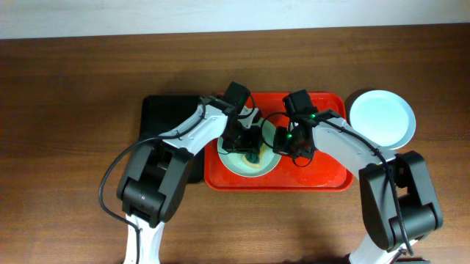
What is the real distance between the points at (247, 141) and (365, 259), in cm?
37.0
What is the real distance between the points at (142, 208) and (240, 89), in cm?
36.4
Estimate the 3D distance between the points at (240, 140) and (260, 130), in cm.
6.0
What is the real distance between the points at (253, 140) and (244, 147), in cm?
3.0
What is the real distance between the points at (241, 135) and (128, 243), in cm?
35.3
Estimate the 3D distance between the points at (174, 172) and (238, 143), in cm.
33.4
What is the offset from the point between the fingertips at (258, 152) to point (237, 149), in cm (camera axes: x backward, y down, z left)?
7.9, -1.0, 5.8
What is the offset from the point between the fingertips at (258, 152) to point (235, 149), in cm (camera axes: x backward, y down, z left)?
7.5, -1.0, 6.3
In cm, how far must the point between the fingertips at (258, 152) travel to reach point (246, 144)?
10.3
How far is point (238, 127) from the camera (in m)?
0.802
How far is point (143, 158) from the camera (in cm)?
52.0
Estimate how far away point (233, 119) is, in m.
0.705
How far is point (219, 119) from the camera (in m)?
0.652
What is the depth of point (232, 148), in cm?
85.5
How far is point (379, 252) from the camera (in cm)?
55.2
